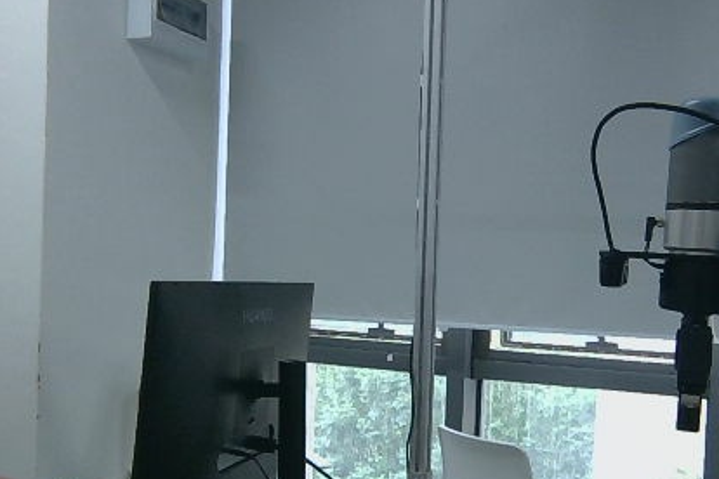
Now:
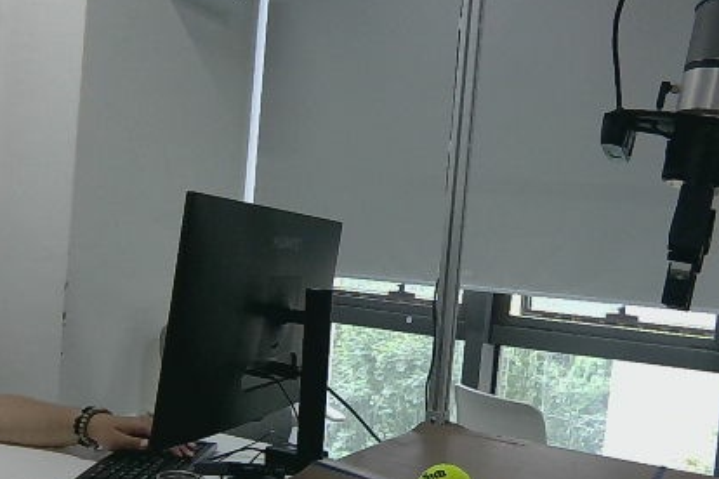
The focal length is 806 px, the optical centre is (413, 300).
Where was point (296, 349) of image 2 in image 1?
[272, 421]
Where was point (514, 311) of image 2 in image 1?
[495, 344]
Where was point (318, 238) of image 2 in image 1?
[290, 304]
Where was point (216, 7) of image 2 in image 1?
[179, 55]
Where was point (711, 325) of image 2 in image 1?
hidden
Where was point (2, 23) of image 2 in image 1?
out of view
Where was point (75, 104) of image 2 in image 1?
[40, 165]
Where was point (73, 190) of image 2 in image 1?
[42, 250]
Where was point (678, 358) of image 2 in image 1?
[659, 385]
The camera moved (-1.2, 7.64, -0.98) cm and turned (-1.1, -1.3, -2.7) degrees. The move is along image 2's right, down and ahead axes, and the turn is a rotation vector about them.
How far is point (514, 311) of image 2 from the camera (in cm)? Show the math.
Match in image 1: (495, 344)
Lens distortion: small
Corrected for the turn = (495, 344) rotated by (1.1, 1.3, 2.7) degrees = (512, 333)
Disparity in y = 333 − 311 = 22 px
Pixels from centre = 333 − 300 = 33 px
Depth = (focal length × move down − pixels from centre × move ahead) ÷ disparity = (806 × 7.64 − 33 × (-0.98)) ÷ 22 = (6157.84 − (-32.34)) ÷ 22 = 6190.18 ÷ 22 = 281.4 cm
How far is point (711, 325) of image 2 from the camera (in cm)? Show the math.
Match in image 1: hidden, so can't triangulate
Depth ≈ 255.6 cm
